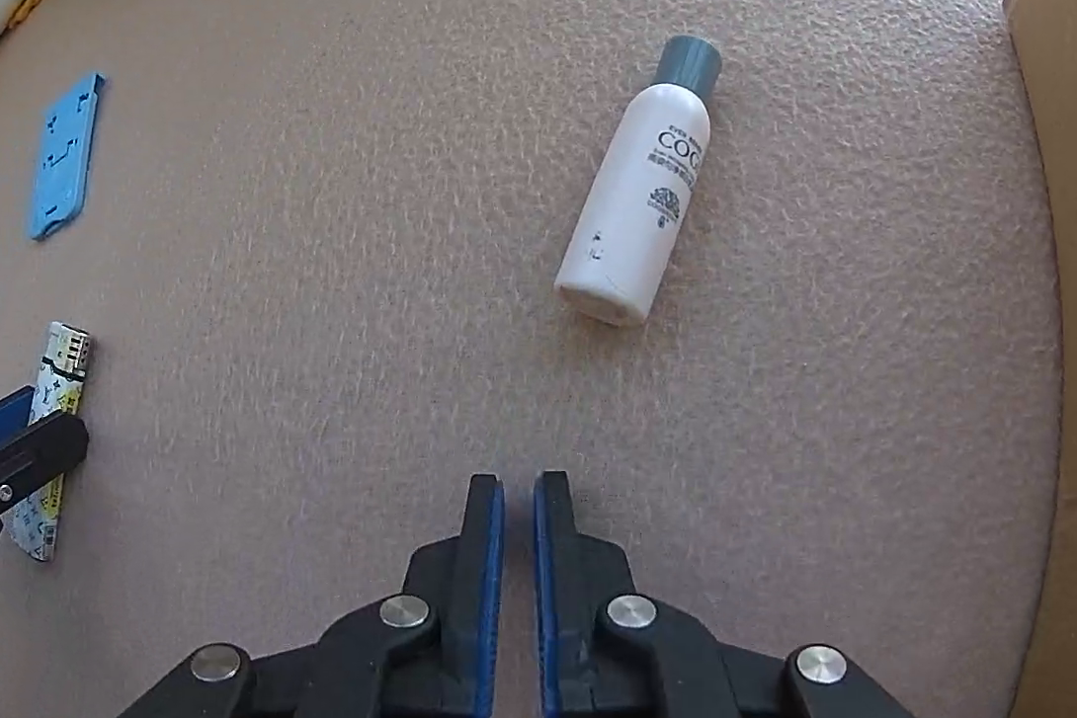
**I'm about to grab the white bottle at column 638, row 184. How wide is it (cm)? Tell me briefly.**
I'd put it at 2 cm.

